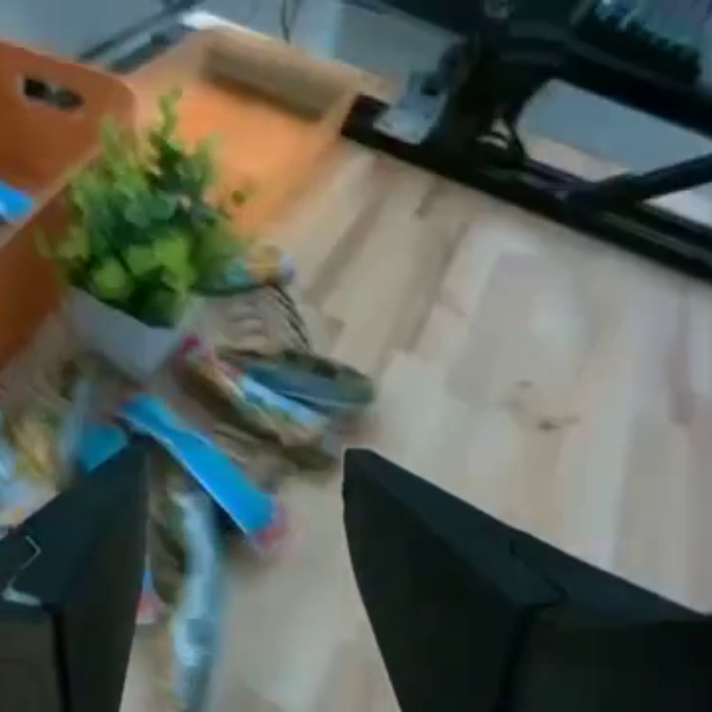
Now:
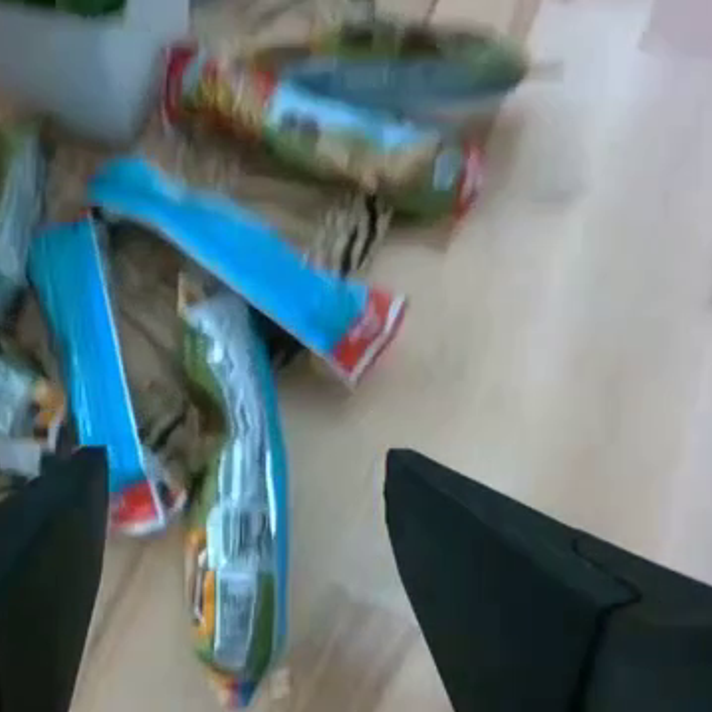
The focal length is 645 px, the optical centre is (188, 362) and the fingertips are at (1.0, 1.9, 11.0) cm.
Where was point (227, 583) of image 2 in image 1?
[186, 659]
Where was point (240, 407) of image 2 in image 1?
[201, 558]
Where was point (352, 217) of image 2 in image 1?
[273, 458]
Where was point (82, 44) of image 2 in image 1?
[138, 329]
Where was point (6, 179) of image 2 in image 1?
[76, 394]
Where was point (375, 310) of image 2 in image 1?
[281, 516]
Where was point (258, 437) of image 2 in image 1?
[209, 577]
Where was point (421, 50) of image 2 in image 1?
[324, 371]
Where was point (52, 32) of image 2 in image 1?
[127, 324]
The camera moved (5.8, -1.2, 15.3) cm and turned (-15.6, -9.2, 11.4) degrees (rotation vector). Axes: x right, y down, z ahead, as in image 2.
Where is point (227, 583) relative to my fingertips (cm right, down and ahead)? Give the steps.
In image 1: (186, 659)
Lens distortion: small
Corrected for the turn = (186, 659) rotated by (15.6, 9.2, -11.4) degrees = (325, 455)
Parallax in y = 455 - 583 = -128 px
Pixels from centre = 455 - 362 = 93 px
Depth = (focal length * move down - pixels from centre * move ahead) / parallax = (645 * (-1.2) - 93 * 15.3) / (-128) = (-774 - 1422.9) / (-128) = -2196.9 / (-128) = 17.2 cm
Right of the camera = (x - centre x) * depth / focal length = (227 - 188) * 17.2 / 645 = 1.0 cm
Down from the camera = (y - centre y) * depth / focal length = (583 - 362) * 17.2 / 645 = 5.9 cm
Offset = (right, down, depth) - fingertips = (1.0, 5.9, 17.2) - (1.0, 1.9, 11.0) = (0.0, 4.0, 6.2) cm
If I closed now, would that point be between the fingertips? no
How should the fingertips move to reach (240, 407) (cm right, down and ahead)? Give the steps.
In image 1: (201, 558)
Lens distortion: small
Corrected for the turn = (201, 558) rotated by (15.6, 9.2, -11.4) degrees = (324, 363)
Parallax in x = 324 - 240 = 84 px
Pixels from centre = 324 - 188 = 136 px
Depth = (focal length * move right - pixels from centre * move ahead) / parallax = (645 * 5.8 - 136 * 15.3) / 84 = (3741 - 2080.8) / 84 = 1660.2 / 84 = 19.8 cm
Right of the camera = (x - centre x) * depth / focal length = (240 - 188) * 19.8 / 645 = 1.6 cm
Down from the camera = (y - centre y) * depth / focal length = (407 - 362) * 19.8 / 645 = 1.4 cm
Offset = (right, down, depth) - fingertips = (1.6, 1.4, 19.8) - (1.0, 1.9, 11.0) = (0.6, -0.5, 8.8) cm
If I closed now, would that point be between the fingertips? no
